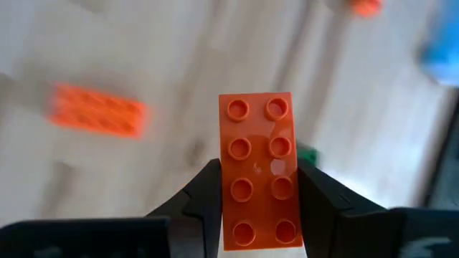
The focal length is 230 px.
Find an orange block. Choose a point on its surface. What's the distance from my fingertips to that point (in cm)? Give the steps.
Where the fingertips would meet: at (256, 169), depth ≈ 10.9 cm
Orange block: at (255, 165), depth ≈ 9.3 cm
Ahead = object depth - fingertip depth = 9.3 - 10.9 = -1.6 cm
Right of the fingertips ≈ -0.2 cm
Down from the fingertips ≈ -0.4 cm
Distance = √(ahead² + right² + down²) = √((-1.6)² + (-0.2)² + (-0.4)²) = 1.7 cm
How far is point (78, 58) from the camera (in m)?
0.186
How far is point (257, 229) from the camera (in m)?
0.089
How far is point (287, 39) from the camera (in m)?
0.268
